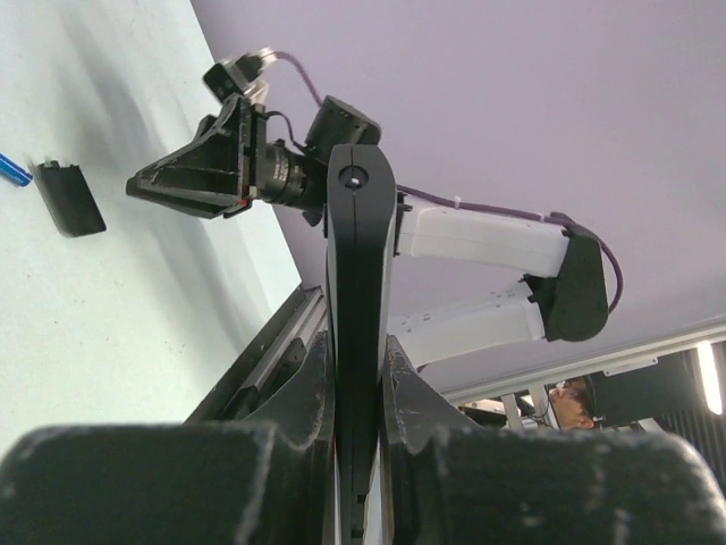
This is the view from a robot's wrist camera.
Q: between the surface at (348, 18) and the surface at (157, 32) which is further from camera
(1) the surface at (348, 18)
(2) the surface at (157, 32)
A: 1
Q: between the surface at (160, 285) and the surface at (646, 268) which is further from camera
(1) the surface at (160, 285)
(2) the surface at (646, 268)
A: 2
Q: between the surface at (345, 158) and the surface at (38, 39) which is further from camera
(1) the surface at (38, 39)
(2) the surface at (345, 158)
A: 1
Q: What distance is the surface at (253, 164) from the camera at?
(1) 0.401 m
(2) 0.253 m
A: 1
